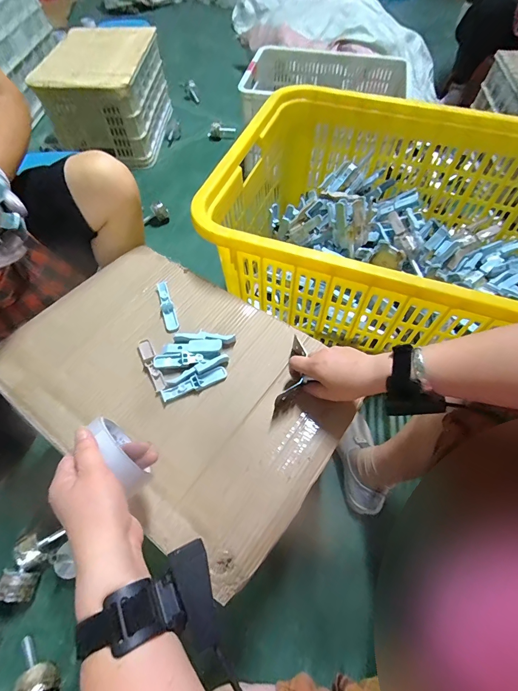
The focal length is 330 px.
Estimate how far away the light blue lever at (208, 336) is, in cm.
53.7
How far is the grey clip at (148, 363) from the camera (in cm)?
51.7
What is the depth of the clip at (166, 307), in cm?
57.8
